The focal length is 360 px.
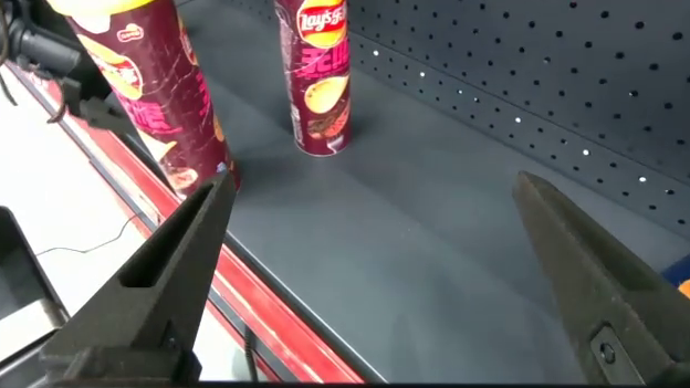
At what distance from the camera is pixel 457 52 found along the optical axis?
38.2cm

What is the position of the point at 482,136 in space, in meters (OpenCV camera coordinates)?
(0.157, -0.066, 0.418)

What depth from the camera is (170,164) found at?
0.984ft

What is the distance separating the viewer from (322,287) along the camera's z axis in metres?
0.301

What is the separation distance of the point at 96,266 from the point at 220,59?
3.699 feet

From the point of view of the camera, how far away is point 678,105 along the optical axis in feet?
0.918

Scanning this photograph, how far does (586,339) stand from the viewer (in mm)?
83

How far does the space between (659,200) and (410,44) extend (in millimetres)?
289

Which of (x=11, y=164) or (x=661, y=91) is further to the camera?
(x=11, y=164)

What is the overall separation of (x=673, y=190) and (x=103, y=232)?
1584mm

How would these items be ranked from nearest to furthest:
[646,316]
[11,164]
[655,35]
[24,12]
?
[646,316]
[655,35]
[24,12]
[11,164]

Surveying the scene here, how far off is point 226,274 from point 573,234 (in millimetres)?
297

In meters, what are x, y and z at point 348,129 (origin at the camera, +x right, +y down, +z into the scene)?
(0.004, -0.069, 0.394)

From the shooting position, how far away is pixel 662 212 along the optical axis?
1.098ft

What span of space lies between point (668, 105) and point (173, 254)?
1.204 feet

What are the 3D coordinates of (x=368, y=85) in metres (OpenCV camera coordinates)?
(0.030, -0.141, 0.476)

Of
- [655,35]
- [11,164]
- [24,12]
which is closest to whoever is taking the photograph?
[655,35]

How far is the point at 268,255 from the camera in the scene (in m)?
0.321

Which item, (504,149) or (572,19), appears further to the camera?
(504,149)

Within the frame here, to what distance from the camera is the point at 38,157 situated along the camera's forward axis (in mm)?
1554

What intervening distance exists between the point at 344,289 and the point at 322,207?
3.44 inches

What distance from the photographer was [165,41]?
225 mm
